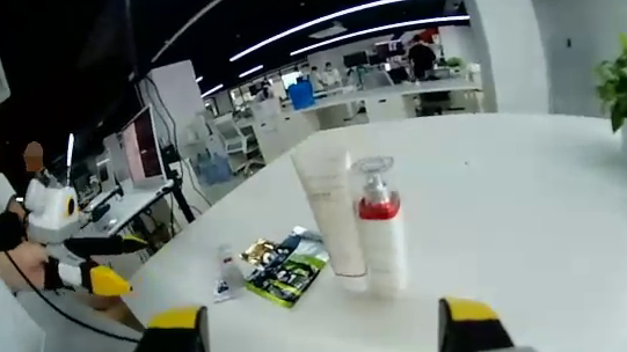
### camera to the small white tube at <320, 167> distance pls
The camera sees the small white tube at <320, 167> at a depth of 23 cm.

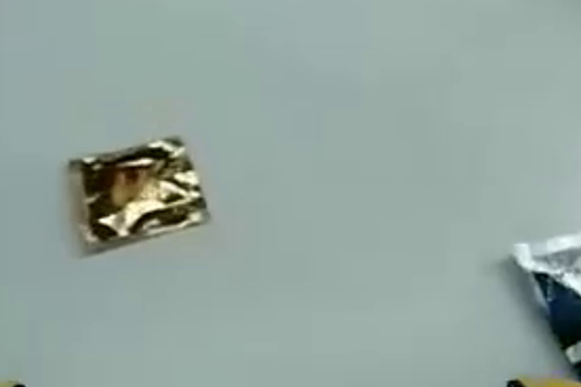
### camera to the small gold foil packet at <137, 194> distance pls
The camera sees the small gold foil packet at <137, 194> at a depth of 22 cm.

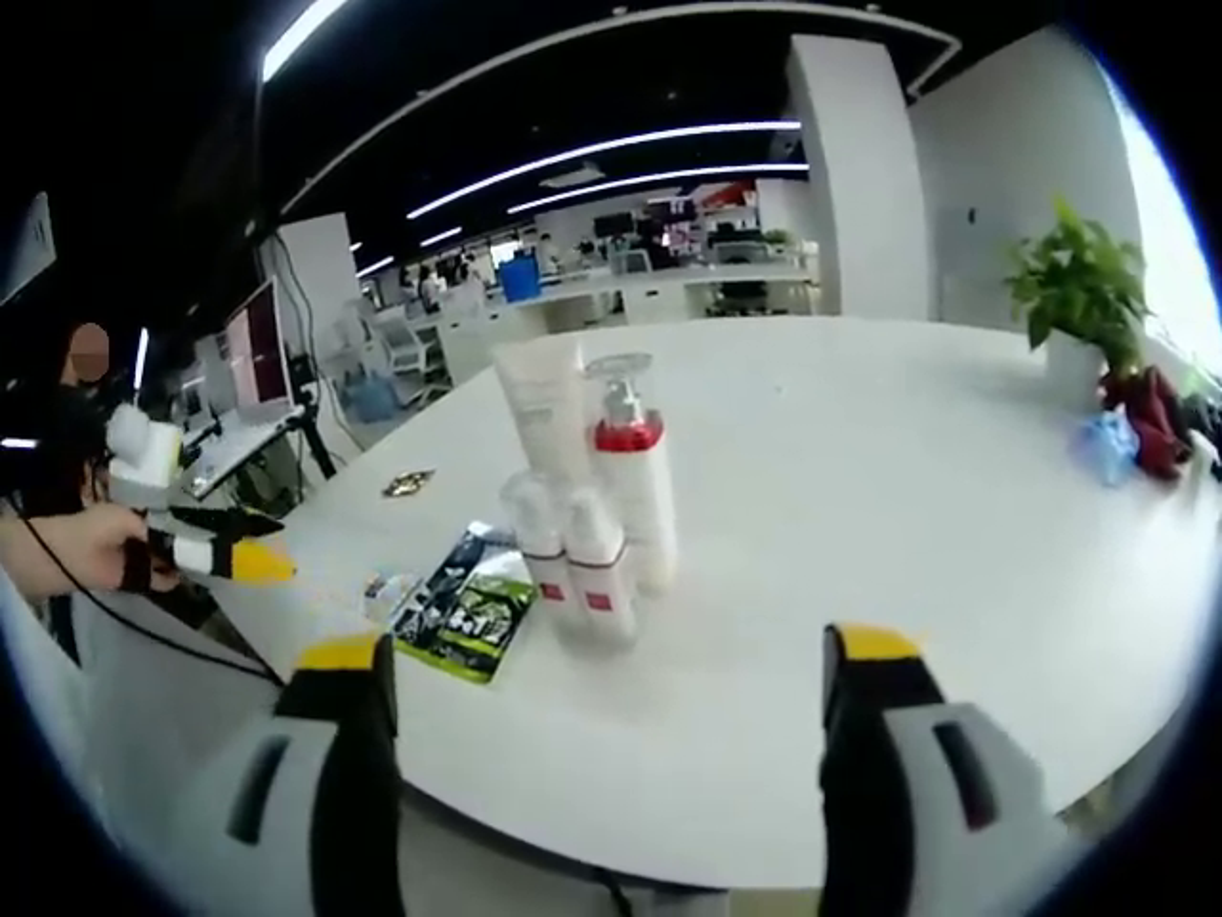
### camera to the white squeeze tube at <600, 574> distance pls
The camera sees the white squeeze tube at <600, 574> at a depth of 21 cm.

